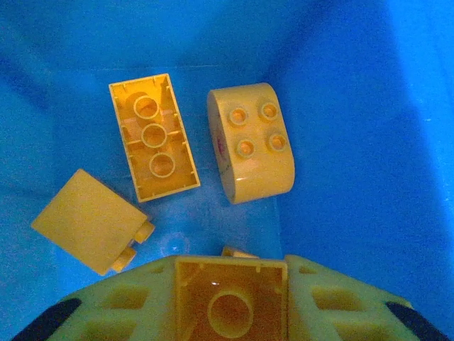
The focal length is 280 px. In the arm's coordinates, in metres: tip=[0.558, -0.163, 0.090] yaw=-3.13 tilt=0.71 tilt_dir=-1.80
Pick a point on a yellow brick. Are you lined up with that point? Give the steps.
Yellow brick: pixel (230, 294)
Spot straight below the gripper: (230, 271)
Error right in the image: about -0.004 m
Error up in the image: about -0.003 m
Image right, in the arm's axes = (cos(yaw), sin(yaw)) = (cos(-3.13), sin(-3.13)) = (-1.000, -0.012)
Image up, in the arm's axes = (-sin(yaw), cos(yaw)) = (0.012, -1.000)
Move = error right * image right + error up * image up = -0.004 * (-1.000, -0.012) + (-0.003) * (0.012, -1.000) = (0.004, 0.003) m
New position = tip + move = (0.558, -0.163) + (0.004, 0.003) = (0.562, -0.160) m
Length of the move = sqrt(0.004^2 + 0.003^2) = 0.005 m
Lined up (within 0.02 m)? 0.005 < 0.02, so yes
